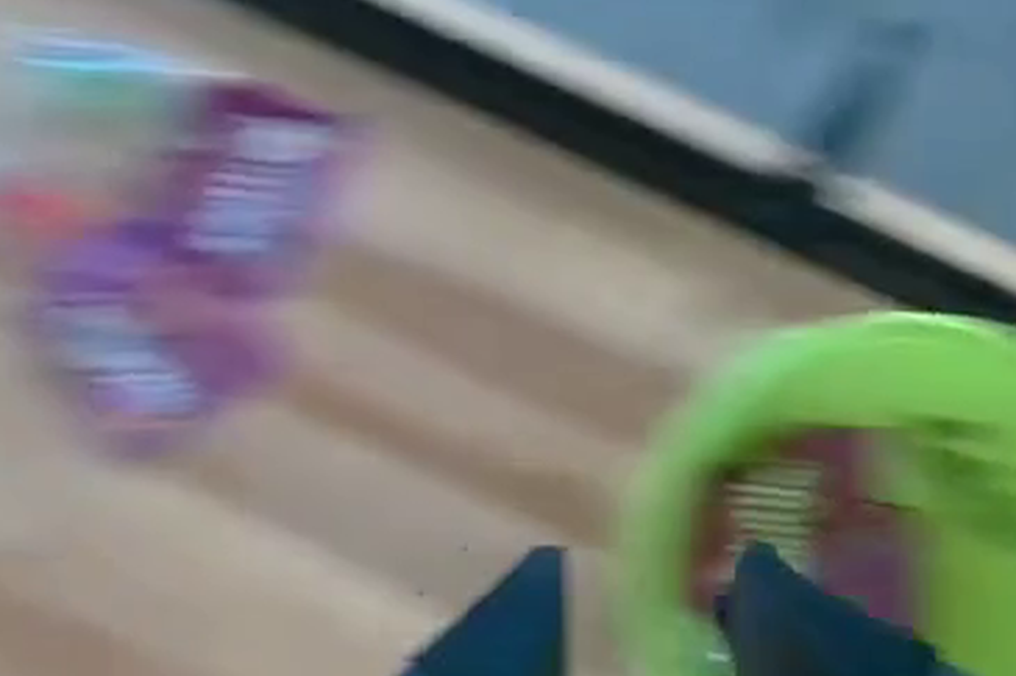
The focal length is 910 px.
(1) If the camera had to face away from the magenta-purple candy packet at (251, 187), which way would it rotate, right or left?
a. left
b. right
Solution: b
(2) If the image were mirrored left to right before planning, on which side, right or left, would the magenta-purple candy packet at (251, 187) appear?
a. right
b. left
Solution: a
